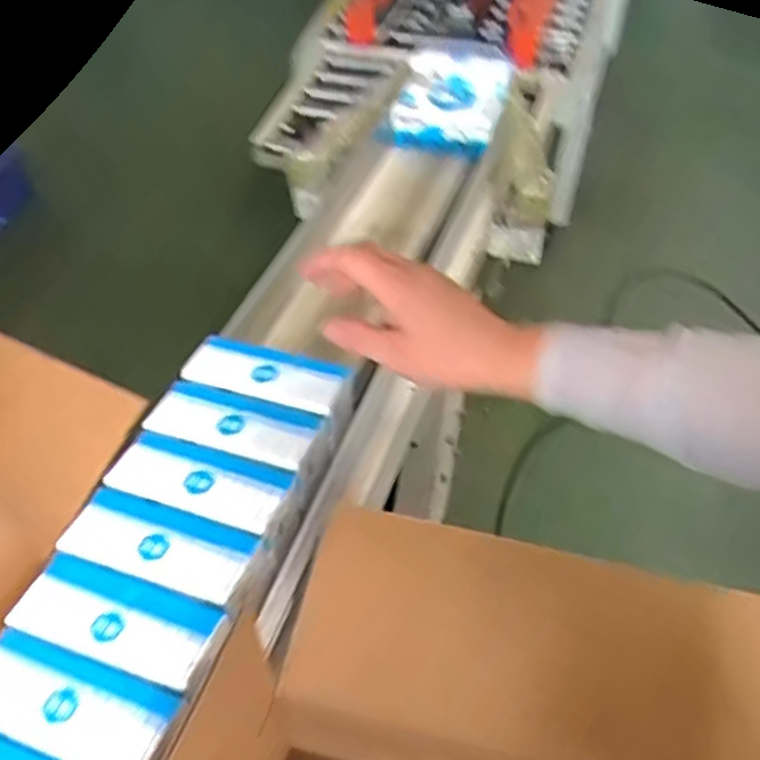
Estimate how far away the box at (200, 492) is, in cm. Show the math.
Edge pixels: (120, 455), (294, 523)
Real size ≈ 14.9 cm
Apparent size = √((294 - 120)² + (523 - 455)²) = 187 px
Focal length ≈ 760 px
Distance from the camera = focal length × real size / apparent size = 760 × 14.9 / 187 = 60.6 cm
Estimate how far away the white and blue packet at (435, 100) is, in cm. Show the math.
Edge pixels: (462, 42), (429, 150)
Real size ≈ 14.9 cm
Apparent size = √((462 - 429)² + (150 - 42)²) = 113 px
Distance from the camera = focal length × real size / apparent size = 760 × 14.9 / 113 = 100.2 cm
